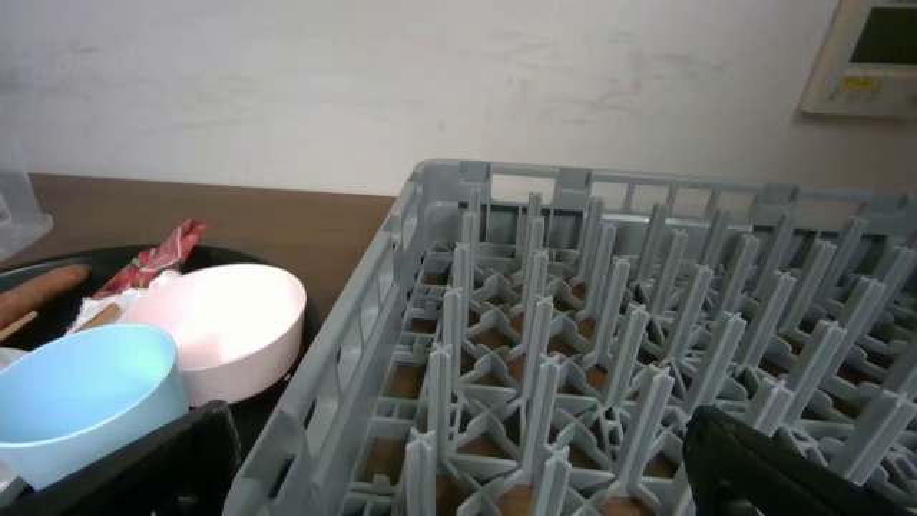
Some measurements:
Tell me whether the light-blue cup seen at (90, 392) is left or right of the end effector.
From what I can see, left.

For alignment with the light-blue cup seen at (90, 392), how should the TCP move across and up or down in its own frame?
Go 7.6 in to the left and 3.7 in down.

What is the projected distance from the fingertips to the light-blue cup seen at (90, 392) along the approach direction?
4.6 in ahead.

